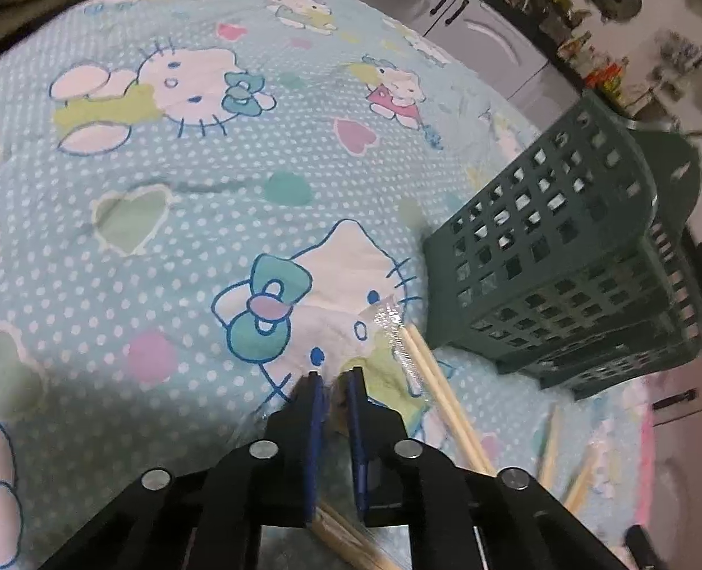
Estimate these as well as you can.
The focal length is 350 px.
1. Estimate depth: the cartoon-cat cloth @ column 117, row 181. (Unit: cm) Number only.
10.8
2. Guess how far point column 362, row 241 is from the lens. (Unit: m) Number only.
0.159
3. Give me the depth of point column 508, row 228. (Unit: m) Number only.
0.134
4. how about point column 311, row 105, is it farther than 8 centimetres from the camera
yes
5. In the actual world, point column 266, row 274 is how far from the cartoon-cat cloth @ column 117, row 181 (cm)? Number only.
7.2
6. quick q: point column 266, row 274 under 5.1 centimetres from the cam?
no
